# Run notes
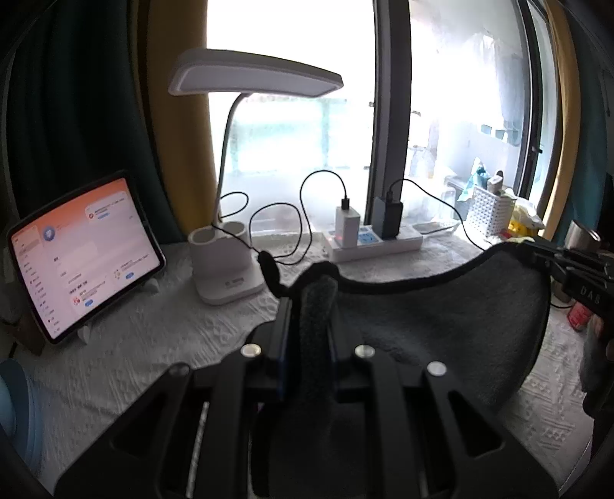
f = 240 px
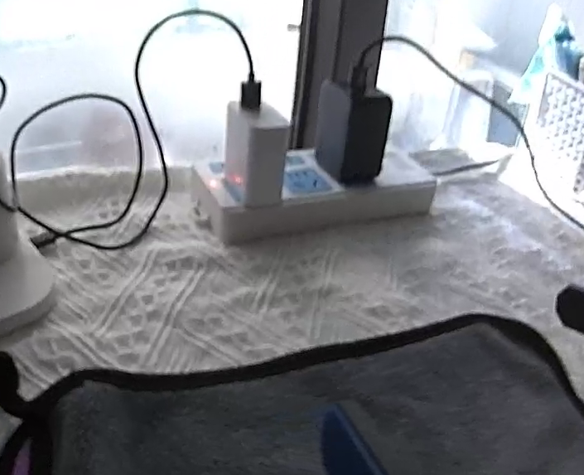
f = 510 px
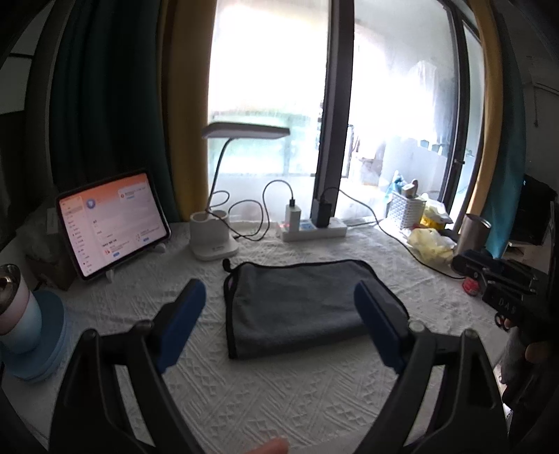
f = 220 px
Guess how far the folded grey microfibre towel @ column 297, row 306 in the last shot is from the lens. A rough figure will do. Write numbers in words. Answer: Thirteen inches
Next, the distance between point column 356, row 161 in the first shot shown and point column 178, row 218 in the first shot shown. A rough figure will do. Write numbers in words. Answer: Seventeen inches
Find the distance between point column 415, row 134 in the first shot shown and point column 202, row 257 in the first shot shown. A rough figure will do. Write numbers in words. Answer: Twenty-three inches
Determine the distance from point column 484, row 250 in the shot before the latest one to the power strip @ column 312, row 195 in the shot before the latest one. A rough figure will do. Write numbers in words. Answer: Six inches
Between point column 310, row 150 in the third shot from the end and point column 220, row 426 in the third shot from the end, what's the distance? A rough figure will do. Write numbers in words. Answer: Twenty-one inches
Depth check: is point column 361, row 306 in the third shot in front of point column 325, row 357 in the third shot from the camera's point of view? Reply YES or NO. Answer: YES
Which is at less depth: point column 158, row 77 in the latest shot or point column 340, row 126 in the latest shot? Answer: Point column 158, row 77 in the latest shot
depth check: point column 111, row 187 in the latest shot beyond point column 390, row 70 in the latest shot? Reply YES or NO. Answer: NO
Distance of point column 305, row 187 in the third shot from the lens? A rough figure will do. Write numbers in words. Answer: Thirty inches
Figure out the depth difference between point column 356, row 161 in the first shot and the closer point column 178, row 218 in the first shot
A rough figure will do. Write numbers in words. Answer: Seven inches
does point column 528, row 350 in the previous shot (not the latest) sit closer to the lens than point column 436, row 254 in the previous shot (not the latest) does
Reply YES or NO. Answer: YES
